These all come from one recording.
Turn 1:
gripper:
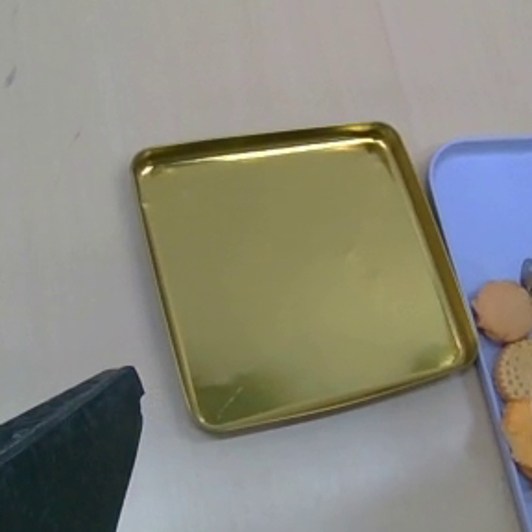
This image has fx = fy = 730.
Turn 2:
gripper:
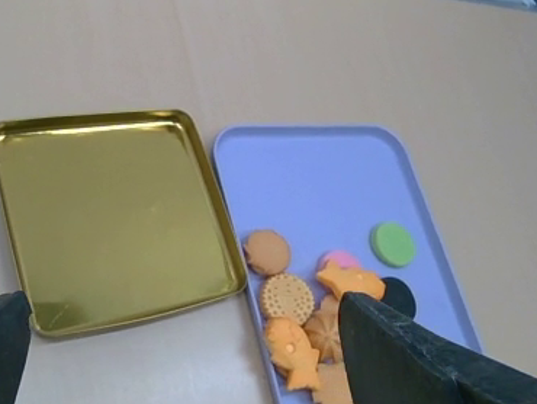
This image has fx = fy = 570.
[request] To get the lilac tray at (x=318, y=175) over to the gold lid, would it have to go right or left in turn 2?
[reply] left
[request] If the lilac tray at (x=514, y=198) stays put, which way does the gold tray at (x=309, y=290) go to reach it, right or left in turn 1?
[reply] right
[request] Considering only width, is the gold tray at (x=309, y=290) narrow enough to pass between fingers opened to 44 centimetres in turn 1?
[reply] yes
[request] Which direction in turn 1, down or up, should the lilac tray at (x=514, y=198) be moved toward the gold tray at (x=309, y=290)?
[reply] down
